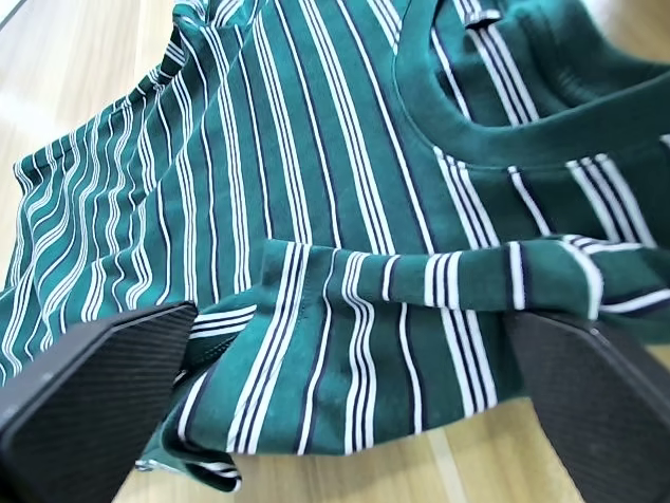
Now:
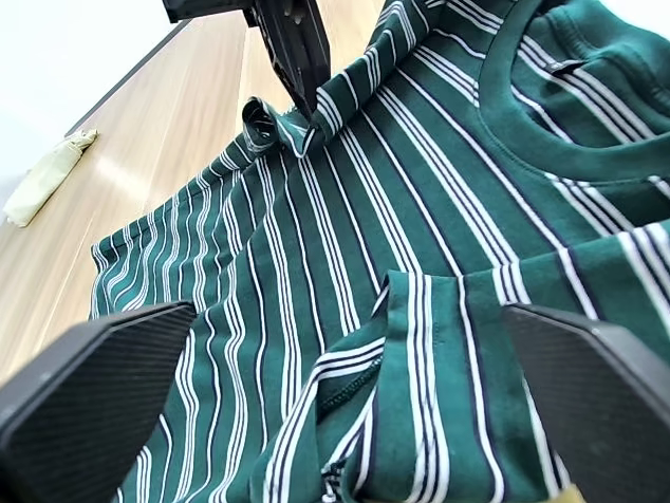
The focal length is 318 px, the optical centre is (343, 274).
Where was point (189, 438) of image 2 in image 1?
hidden
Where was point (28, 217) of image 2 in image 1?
out of view
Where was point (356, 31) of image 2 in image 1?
out of view
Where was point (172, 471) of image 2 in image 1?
hidden
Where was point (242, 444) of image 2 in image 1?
hidden
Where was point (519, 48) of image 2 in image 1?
out of view
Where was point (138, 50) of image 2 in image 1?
out of view
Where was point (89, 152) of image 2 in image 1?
out of view
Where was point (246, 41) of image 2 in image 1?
out of view
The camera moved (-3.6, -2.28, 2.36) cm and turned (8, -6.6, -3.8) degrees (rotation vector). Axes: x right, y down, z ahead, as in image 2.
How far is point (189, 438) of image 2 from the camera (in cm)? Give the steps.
Same point in image 1: hidden, so can't triangulate
Depth by eye ~ 17.5 cm
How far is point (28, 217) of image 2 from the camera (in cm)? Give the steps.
Same point in image 1: out of view, so can't triangulate
Depth by eye ~ 56.1 cm
